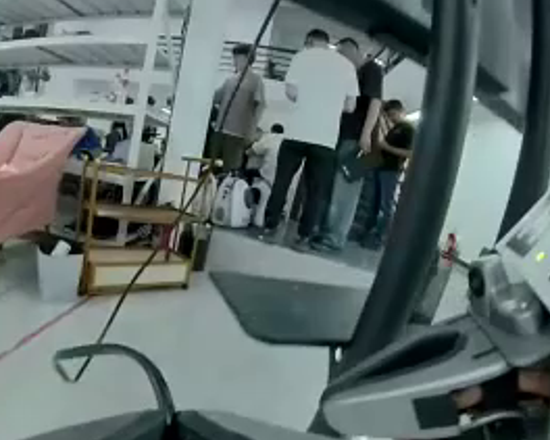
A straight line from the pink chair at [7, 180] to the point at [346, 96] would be 2.23 metres long.
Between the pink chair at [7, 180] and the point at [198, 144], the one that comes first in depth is the pink chair at [7, 180].
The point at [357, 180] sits 2.65 metres from the camera.
